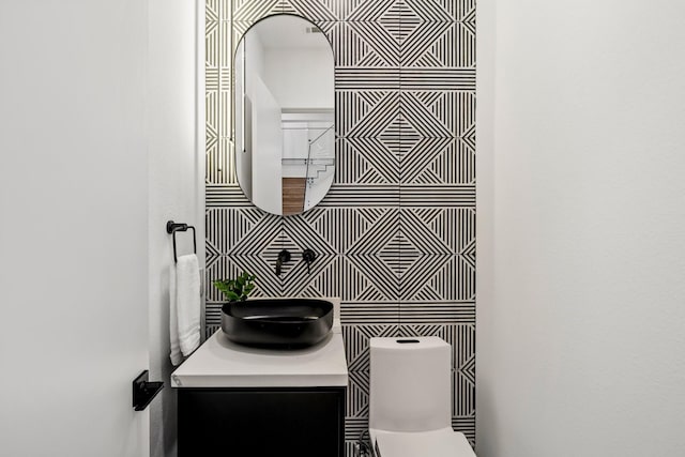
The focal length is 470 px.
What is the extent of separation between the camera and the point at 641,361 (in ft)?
3.46

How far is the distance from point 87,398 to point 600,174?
1.25m

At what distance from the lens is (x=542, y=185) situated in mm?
1553

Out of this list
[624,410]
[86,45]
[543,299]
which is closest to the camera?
[86,45]

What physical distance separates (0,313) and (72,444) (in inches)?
11.1

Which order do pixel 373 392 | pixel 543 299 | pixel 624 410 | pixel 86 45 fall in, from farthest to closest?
1. pixel 373 392
2. pixel 543 299
3. pixel 624 410
4. pixel 86 45

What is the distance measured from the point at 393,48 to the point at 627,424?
1710mm

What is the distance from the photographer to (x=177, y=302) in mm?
1662

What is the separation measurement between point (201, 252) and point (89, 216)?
4.40ft

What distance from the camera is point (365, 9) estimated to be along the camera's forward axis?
214cm

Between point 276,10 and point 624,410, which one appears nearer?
point 624,410

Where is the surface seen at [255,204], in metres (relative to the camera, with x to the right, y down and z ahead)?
(-0.40, -0.11, 2.13)

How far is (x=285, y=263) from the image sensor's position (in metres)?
2.15

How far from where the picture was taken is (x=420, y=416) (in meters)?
1.95

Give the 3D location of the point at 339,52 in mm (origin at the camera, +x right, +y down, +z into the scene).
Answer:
(-12, -804, 2139)

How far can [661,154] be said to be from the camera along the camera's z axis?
100 centimetres

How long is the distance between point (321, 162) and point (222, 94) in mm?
550

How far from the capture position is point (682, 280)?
0.94m

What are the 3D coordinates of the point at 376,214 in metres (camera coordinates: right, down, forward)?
(0.16, -0.06, 2.16)

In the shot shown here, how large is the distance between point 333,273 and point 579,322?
1.10 m

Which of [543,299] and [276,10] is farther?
[276,10]

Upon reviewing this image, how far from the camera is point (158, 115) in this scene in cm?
154

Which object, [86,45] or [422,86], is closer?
[86,45]
